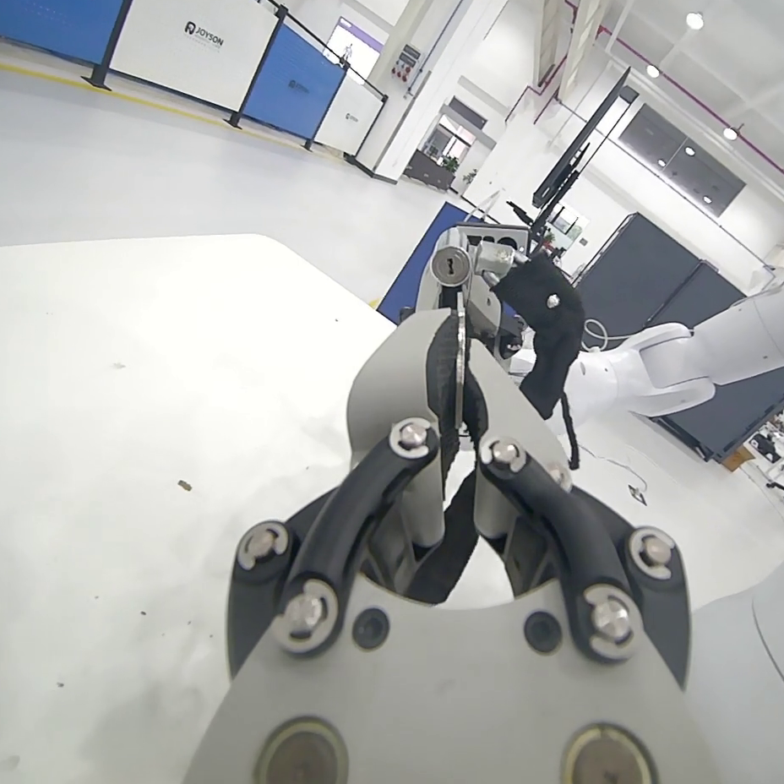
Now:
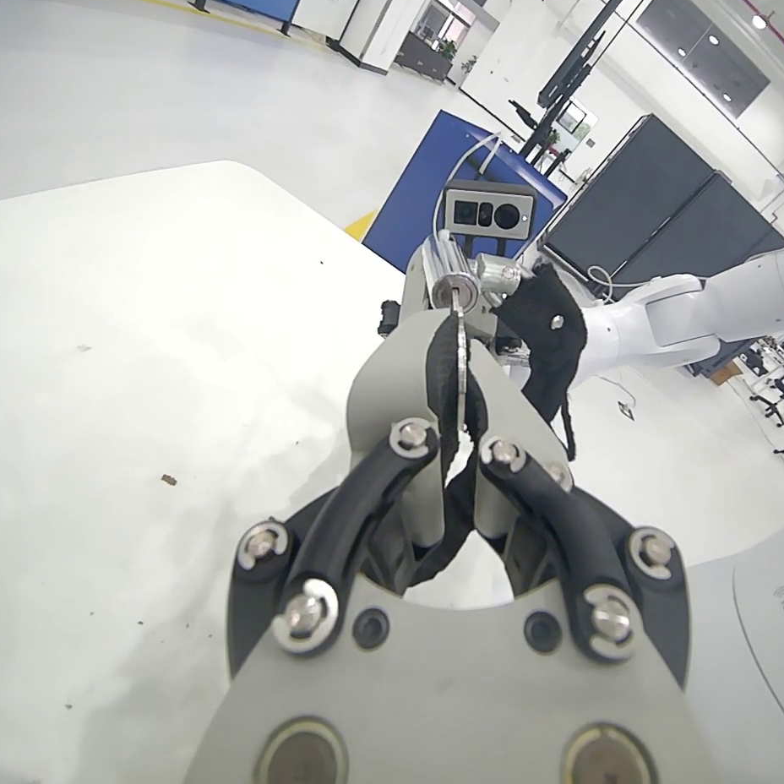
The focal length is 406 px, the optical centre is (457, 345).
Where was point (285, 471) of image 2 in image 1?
[294, 492]
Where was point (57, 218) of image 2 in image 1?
[106, 262]
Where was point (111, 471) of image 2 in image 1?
[131, 472]
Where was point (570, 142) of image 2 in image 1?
[564, 241]
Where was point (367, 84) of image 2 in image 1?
[378, 191]
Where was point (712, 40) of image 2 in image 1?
[688, 151]
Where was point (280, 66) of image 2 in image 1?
[302, 174]
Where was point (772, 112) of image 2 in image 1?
[751, 211]
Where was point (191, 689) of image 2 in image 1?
[185, 689]
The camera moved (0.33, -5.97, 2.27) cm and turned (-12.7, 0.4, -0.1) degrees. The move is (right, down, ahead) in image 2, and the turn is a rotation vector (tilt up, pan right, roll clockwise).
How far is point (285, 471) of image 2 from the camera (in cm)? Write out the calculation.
Same point in image 1: (294, 492)
Lens distortion: small
Corrected for the turn = (294, 492) rotated by (12.7, -0.4, 0.1) degrees = (299, 396)
Disparity in y = 396 − 471 = -75 px
Pixels from centre = 396 − 345 = 51 px
Depth = (focal length × move down − pixels from centre × move ahead) ÷ disparity = (406 × (-5.97) − 51 × 2.27) ÷ (-75) = (-2423.82 − 115.77) ÷ (-75) = -2539.59 ÷ (-75) = 33.9 cm
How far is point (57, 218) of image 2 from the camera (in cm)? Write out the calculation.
Same point in image 1: (106, 262)
Lens distortion: too large to triangulate
Estimated depth ≈ 37.6 cm
